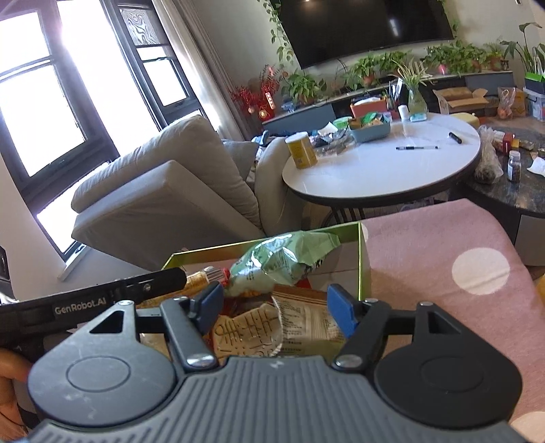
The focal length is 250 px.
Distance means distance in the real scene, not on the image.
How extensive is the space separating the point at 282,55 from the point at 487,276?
247.0cm

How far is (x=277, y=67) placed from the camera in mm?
2083

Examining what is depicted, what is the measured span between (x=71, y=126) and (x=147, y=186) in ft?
3.71

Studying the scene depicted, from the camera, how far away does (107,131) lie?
1.18 metres

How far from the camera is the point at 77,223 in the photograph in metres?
0.64

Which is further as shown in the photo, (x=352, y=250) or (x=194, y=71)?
(x=194, y=71)

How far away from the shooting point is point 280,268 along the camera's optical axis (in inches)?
8.65

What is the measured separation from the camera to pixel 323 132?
1.06 m

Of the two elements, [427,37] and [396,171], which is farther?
[427,37]

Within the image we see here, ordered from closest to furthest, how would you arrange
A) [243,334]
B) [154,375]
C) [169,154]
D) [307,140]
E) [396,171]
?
[154,375] → [243,334] → [169,154] → [396,171] → [307,140]

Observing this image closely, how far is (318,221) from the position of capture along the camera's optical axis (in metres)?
1.32

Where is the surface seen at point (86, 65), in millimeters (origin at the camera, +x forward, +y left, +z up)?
(1056, 1255, 1069)

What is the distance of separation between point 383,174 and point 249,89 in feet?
6.72

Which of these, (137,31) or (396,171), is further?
(137,31)

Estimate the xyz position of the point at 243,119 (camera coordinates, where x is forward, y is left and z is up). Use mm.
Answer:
(2285, 310, 1037)

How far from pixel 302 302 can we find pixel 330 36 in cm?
244.9

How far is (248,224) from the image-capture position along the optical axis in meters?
0.74

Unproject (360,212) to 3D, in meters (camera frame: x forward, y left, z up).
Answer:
(0.660, -0.231, 0.040)

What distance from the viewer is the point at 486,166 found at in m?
0.53

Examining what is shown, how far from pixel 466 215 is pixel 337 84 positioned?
228.9 cm

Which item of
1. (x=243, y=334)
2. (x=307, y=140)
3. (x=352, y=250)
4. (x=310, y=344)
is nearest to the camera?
(x=310, y=344)

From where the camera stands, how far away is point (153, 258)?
2.606 ft

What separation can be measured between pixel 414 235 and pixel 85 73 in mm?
1905
